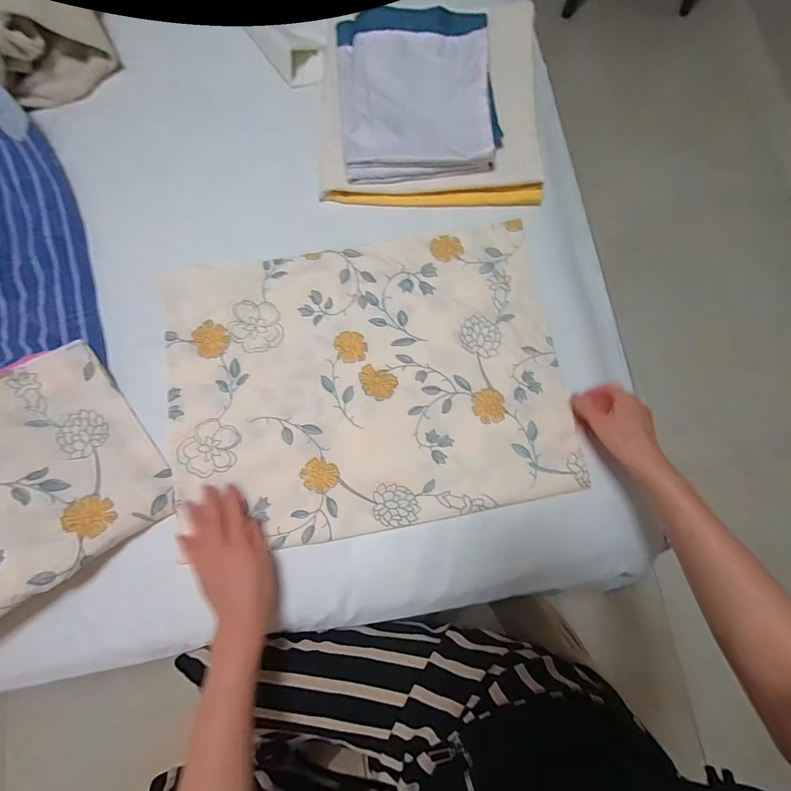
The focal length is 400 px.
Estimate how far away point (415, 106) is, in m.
0.606
